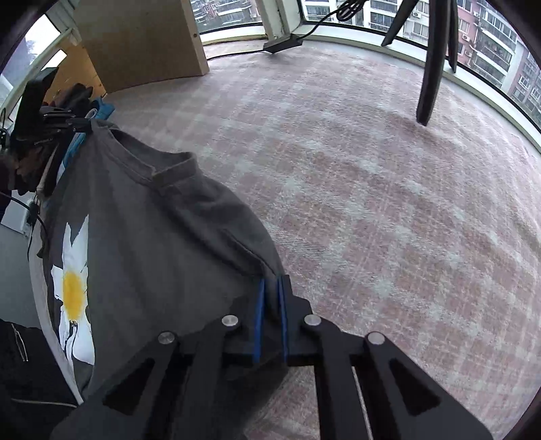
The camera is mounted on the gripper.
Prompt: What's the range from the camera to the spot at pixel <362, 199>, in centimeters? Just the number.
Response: 13.9

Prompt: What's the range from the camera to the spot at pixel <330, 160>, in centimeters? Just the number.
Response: 15.5

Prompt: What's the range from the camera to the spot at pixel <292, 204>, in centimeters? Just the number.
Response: 14.9

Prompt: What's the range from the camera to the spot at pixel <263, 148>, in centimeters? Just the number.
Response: 17.2

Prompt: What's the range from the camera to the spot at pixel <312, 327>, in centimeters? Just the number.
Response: 7.6

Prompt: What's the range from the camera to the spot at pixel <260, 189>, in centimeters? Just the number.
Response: 15.8

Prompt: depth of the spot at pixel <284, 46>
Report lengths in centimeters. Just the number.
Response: 22.3

